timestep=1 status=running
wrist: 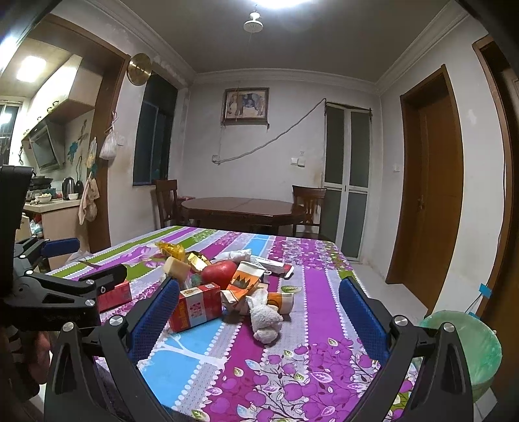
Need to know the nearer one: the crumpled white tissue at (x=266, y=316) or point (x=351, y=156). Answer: The crumpled white tissue at (x=266, y=316)
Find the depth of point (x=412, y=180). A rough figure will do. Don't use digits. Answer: One hundred sixty-three centimetres
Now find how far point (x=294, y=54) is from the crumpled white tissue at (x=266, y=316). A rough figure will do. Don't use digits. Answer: Two hundred sixty-seven centimetres
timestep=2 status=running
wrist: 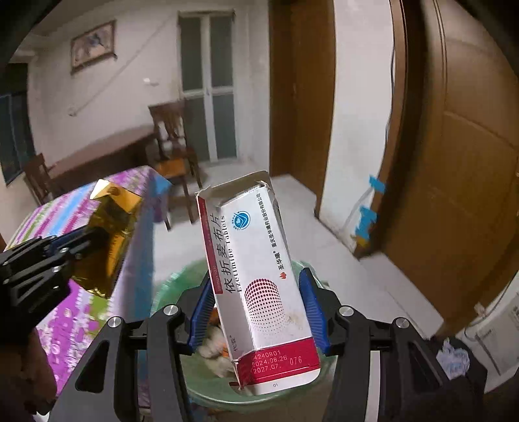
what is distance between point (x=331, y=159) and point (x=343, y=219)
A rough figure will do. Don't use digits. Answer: Forty centimetres
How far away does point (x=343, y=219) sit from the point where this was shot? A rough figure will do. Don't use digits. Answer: One hundred twenty-five centimetres
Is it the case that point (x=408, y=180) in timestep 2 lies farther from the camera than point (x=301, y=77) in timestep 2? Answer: No
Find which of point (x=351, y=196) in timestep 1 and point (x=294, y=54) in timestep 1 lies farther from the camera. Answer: Point (x=351, y=196) in timestep 1
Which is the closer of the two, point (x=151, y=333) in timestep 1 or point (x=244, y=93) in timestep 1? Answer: Point (x=151, y=333) in timestep 1
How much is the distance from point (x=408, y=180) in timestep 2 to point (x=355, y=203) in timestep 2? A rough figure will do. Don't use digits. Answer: Thirty-seven centimetres
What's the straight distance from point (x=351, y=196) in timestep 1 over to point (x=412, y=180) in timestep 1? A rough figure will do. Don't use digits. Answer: Ninety-one centimetres
